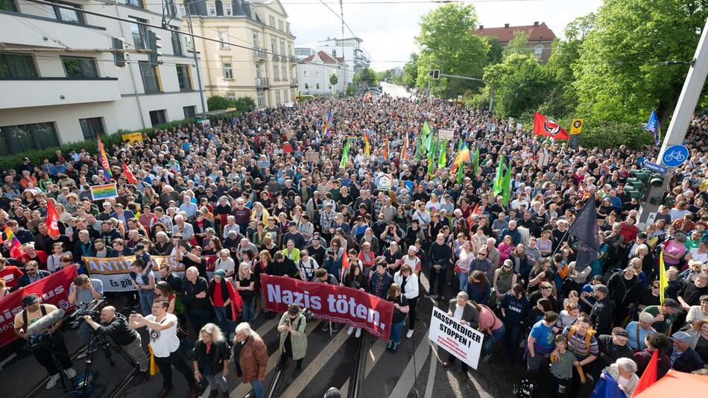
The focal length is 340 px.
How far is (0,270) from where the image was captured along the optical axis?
625 cm

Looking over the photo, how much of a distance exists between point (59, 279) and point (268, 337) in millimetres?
4114

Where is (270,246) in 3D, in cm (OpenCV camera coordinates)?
(-179, 102, 736)

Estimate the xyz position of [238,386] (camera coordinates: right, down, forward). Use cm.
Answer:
(-193, 313, 570)

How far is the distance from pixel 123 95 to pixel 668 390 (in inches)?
1138

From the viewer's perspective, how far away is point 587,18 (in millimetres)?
41219

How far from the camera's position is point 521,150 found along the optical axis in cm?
1780

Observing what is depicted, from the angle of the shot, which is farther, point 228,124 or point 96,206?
point 228,124

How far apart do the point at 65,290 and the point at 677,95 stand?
100ft

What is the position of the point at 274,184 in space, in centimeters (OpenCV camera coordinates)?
(-262, -48, 1128)

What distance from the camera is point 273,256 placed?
24.4 ft

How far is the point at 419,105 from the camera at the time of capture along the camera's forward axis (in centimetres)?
4456

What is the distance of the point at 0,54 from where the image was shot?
16.0 metres

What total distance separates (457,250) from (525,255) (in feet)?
4.68

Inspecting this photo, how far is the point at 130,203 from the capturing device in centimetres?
925

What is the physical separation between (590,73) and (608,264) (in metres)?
22.1

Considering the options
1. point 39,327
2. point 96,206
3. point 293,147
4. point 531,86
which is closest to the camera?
point 39,327

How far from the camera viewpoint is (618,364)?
13.7ft

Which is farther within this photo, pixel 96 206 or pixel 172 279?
pixel 96 206

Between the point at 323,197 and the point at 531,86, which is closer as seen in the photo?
the point at 323,197

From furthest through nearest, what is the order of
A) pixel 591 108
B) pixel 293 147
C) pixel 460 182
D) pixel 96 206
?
pixel 591 108 → pixel 293 147 → pixel 460 182 → pixel 96 206

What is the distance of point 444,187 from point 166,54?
27348 millimetres

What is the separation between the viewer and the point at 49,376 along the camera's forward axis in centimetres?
582
